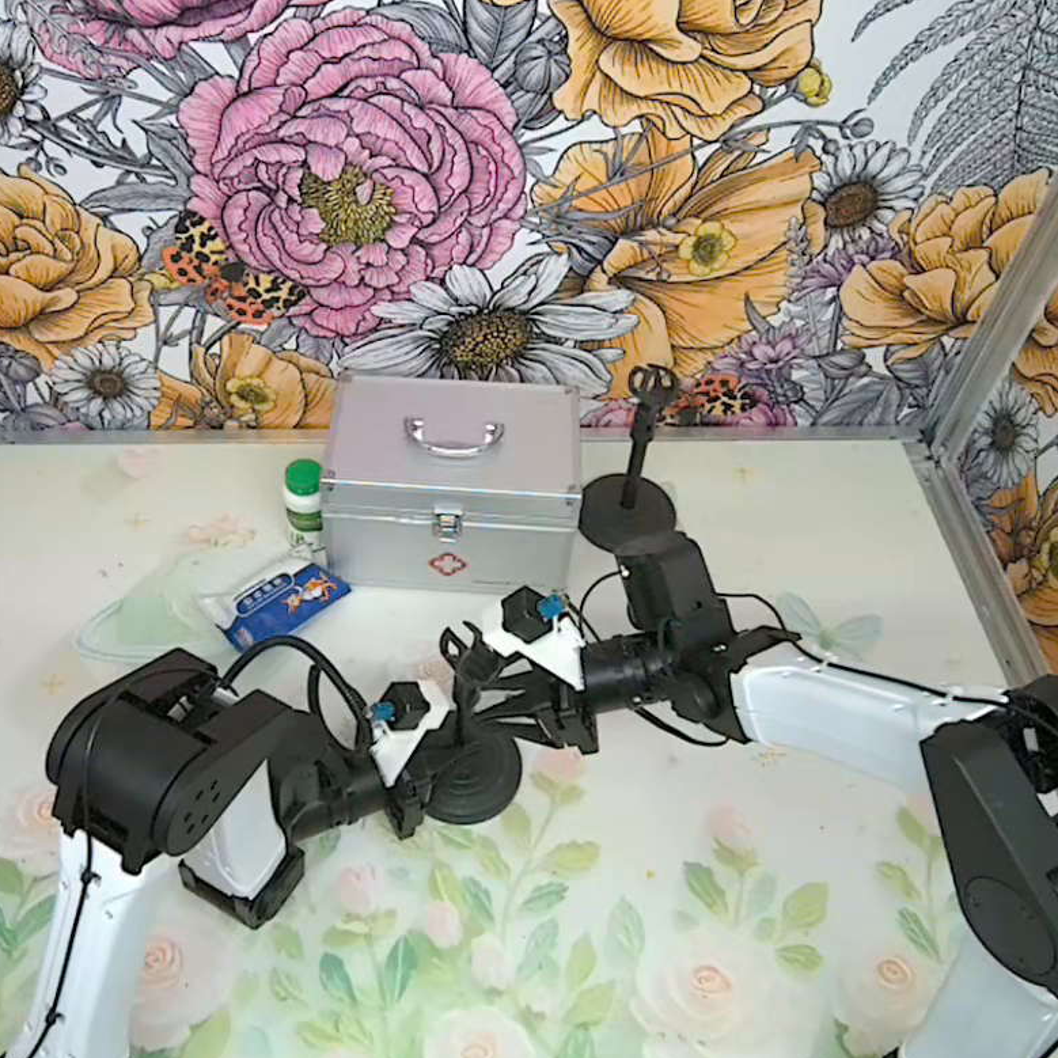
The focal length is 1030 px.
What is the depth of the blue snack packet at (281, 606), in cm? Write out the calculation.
Actual span ≈ 12.1 cm
Edge pixels: (229, 636), (333, 575)
Apparent span = √((333 - 229)² + (636 - 575)²) = 121 px
Distance = focal length × actual span / apparent span = 1030 × 12.1 / 121 = 103.0 cm
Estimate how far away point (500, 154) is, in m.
0.999
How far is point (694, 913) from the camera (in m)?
0.876
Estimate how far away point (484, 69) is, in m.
0.938
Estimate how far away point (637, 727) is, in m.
0.834
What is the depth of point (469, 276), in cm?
110.6
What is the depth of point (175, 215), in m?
1.048
